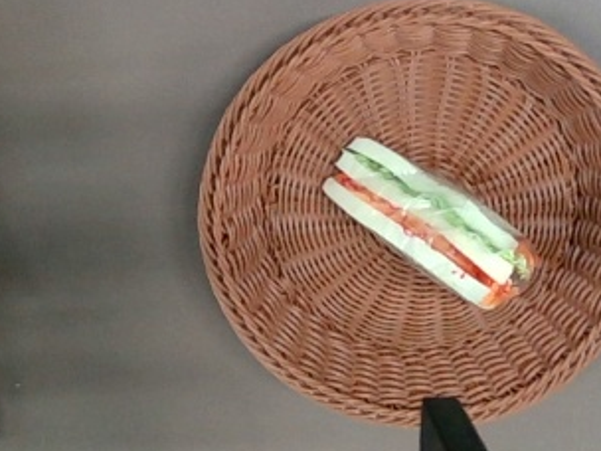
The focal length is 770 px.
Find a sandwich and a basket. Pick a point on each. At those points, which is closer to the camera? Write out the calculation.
Sandwich: at (435, 224), depth ≈ 45.4 cm
Basket: at (467, 86), depth ≈ 51.6 cm
Comparison: 45.4 < 51.6
Answer: sandwich
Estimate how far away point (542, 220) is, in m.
0.530
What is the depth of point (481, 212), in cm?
44.1
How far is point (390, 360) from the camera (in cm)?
55.8
